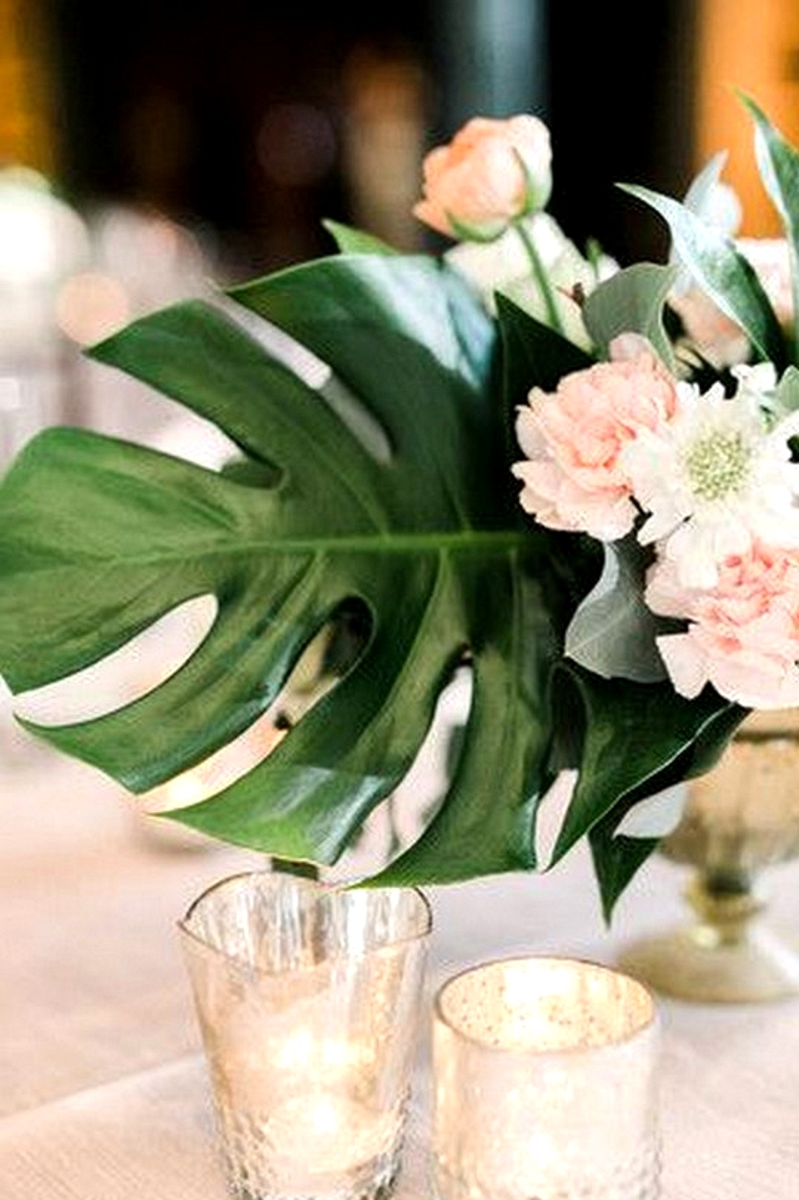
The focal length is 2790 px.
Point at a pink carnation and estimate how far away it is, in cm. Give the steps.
Location: (591, 443)
Edges: (546, 524), (639, 349)
Apparent size = √((639 - 546)² + (524 - 349)²) = 198 px
Physical size ≈ 6.1 cm
Depth = focal length · physical size / apparent size = 2790 · 6.1 / 198 = 86.0 cm
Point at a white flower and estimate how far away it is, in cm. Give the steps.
Location: (520, 278)
Edges: (447, 250), (592, 290)
Apparent size = √((592 - 447)² + (290 - 250)²) = 150 px
Physical size ≈ 5.4 cm
Depth = focal length · physical size / apparent size = 2790 · 5.4 / 150 = 100.4 cm
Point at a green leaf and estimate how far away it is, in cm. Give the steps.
Location: (636, 850)
Edges: (598, 882), (734, 705)
Apparent size = √((734 - 598)² + (882 - 705)²) = 223 px
Physical size ≈ 7.5 cm
Depth = focal length · physical size / apparent size = 2790 · 7.5 / 223 = 93.8 cm
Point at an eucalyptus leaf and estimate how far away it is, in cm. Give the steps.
Location: (721, 274)
Edges: (632, 184), (786, 364)
Apparent size = √((786 - 632)² + (364 - 184)²) = 237 px
Physical size ≈ 7.7 cm
Depth = focal length · physical size / apparent size = 2790 · 7.7 / 237 = 90.6 cm
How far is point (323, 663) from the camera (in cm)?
103.3
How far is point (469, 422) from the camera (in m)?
0.959
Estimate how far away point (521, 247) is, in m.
0.999
